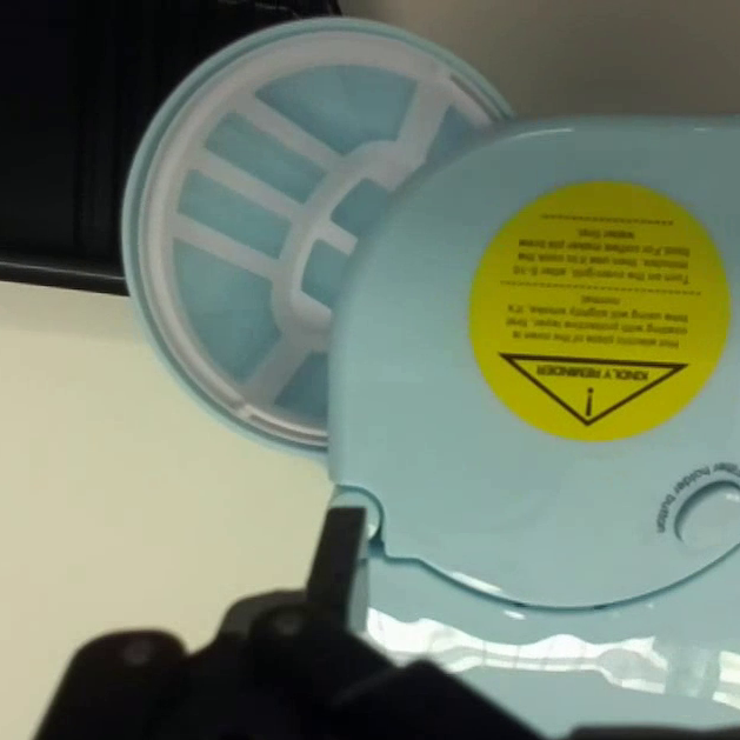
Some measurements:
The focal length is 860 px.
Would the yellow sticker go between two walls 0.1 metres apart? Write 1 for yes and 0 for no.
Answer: 1
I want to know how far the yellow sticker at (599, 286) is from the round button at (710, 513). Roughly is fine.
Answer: About 0.07 metres.
